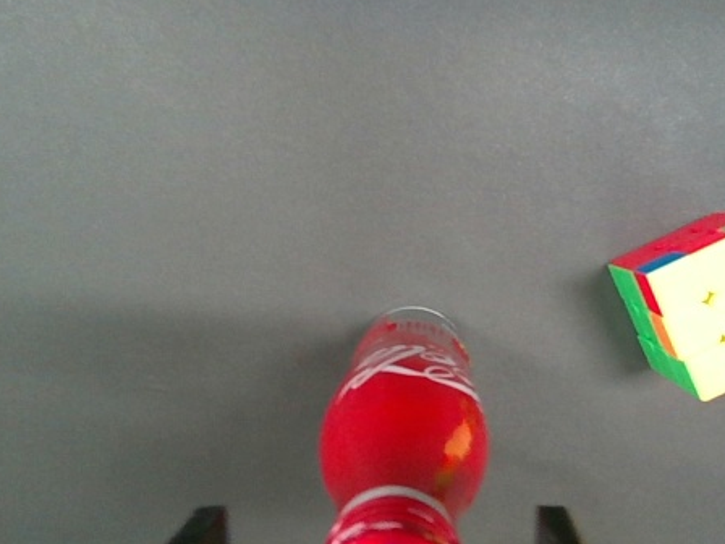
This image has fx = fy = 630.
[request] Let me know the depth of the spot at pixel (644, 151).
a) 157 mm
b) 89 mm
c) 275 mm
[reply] c) 275 mm
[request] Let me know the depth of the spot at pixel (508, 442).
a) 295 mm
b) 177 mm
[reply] a) 295 mm
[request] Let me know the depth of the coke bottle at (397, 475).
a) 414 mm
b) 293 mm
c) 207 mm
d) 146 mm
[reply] d) 146 mm
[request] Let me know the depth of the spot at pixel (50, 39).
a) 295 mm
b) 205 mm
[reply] a) 295 mm
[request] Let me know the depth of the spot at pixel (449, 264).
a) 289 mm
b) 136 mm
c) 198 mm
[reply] a) 289 mm
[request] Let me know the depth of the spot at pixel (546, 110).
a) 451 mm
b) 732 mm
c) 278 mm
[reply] c) 278 mm
